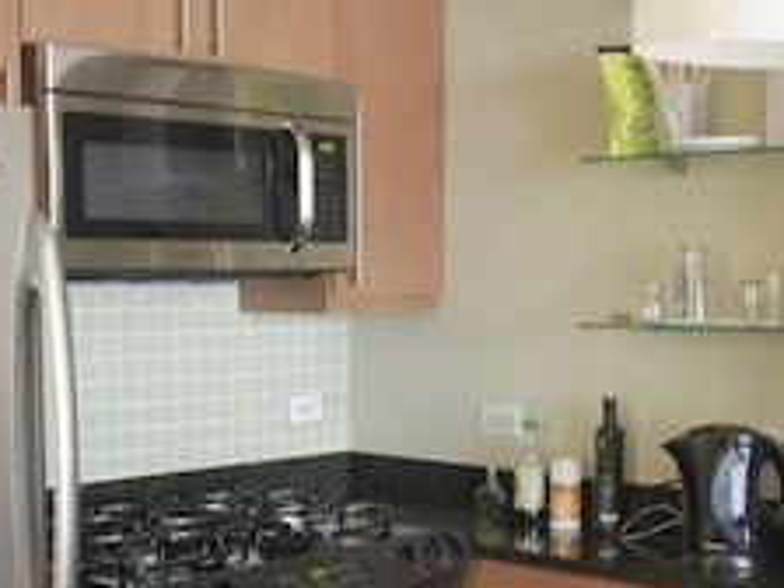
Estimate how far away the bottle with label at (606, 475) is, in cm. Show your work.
Opposite edges: (611, 395), (605, 538)
True size ≈ 31.1 cm
Size in the image = √((611 − 605)² + (538 − 395)²) = 143 px
Focal length ≈ 1540 px
Distance = focal length × true size / size in the image = 1540 × 31.1 / 143 = 334.9 cm
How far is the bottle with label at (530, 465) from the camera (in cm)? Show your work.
Opposite edges: (532, 416), (530, 527)
True size ≈ 24.2 cm
Size in the image = √((532 − 530)² + (527 − 416)²) = 111 px
Distance = focal length × true size / size in the image = 1540 × 24.2 / 111 = 335.7 cm
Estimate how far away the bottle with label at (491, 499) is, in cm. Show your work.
Opposite edges: (491, 466), (494, 540)
True size ≈ 16.9 cm
Size in the image = √((494 − 491)² + (540 − 466)²) = 74 px
Distance = focal length × true size / size in the image = 1540 × 16.9 / 74 = 351.7 cm
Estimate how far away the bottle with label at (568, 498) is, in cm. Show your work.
Opposite edges: (565, 456), (565, 540)
True size ≈ 18.0 cm
Size in the image = 540 − 456 = 84 px
Distance = focal length × true size / size in the image = 1540 × 18.0 / 84 = 330.0 cm
